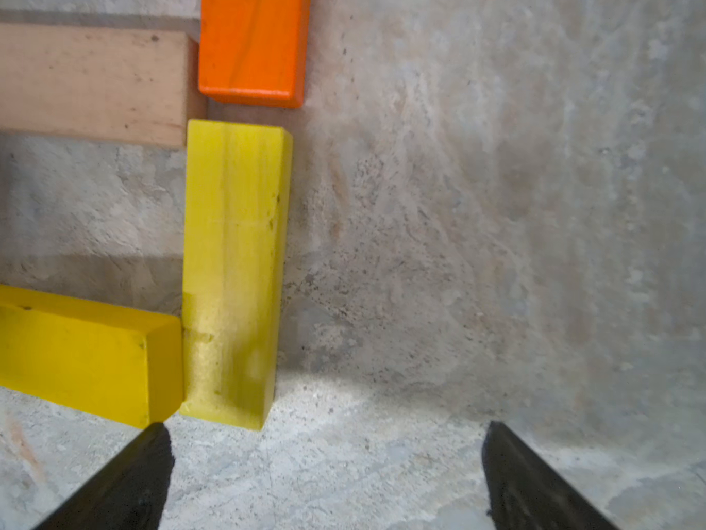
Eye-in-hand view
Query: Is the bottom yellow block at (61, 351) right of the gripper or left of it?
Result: Left
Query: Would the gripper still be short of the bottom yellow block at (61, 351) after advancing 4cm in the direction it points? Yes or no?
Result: No
